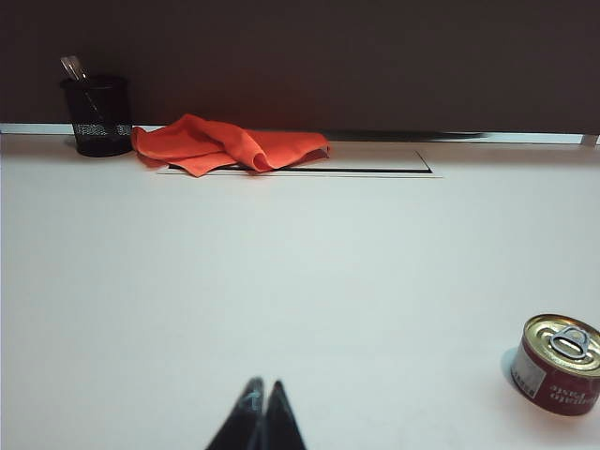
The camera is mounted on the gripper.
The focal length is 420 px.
Distance the end effector must still advance to come level with the can?
[A] 0.076 metres
[B] 0.188 metres
[C] 0.295 metres
[D] 0.120 metres
[D] 0.120 metres
How much do the fingers need to go left or right to get in line with the can?
[A] 0.157 metres right
[B] 0.157 metres left
[A] 0.157 metres right
